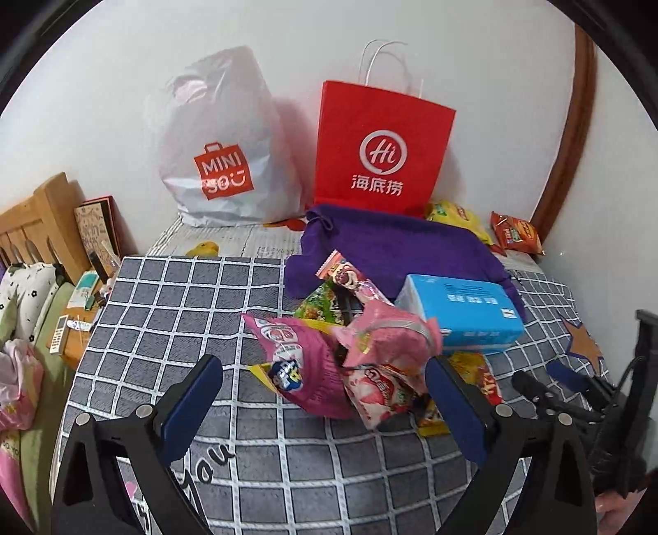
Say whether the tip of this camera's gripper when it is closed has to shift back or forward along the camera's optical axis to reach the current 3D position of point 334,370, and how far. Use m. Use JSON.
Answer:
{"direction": "forward", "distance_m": 0.072}

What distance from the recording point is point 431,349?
0.187 m

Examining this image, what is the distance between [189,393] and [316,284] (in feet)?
0.787

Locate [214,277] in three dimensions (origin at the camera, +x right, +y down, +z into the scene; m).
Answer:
(-0.148, -0.011, 0.319)

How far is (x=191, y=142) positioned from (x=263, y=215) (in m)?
0.189

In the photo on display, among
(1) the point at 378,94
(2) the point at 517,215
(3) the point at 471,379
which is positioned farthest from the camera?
(2) the point at 517,215

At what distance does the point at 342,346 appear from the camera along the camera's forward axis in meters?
0.234

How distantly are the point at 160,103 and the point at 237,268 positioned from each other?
0.307m

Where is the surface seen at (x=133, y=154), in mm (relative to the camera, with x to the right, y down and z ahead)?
(-472, -325, 425)

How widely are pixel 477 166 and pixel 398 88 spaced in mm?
277

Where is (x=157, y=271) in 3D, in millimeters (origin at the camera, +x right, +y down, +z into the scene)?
(-238, -20, 303)

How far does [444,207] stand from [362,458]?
521 mm

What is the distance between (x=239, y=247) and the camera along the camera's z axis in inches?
15.38

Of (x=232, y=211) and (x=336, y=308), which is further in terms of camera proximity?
(x=232, y=211)

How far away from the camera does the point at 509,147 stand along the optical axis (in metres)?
0.446

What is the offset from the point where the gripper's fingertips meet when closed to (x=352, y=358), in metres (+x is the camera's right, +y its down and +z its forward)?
(0.022, 0.022, 0.060)

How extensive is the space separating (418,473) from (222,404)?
187 mm

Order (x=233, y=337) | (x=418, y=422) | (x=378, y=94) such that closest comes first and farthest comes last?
(x=418, y=422) < (x=233, y=337) < (x=378, y=94)

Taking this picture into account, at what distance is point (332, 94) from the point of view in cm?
32.0

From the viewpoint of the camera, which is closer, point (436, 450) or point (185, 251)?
point (436, 450)

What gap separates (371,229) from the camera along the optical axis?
18.41 inches

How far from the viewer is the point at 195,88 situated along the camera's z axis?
0.777 ft

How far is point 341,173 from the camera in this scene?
425 mm

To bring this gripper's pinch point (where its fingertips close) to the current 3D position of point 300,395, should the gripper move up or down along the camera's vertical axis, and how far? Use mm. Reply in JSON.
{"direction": "down", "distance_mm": 53}

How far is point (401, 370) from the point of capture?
0.679 ft

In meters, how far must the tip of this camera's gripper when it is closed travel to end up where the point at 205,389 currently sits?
0.064

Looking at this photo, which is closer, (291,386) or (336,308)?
(291,386)
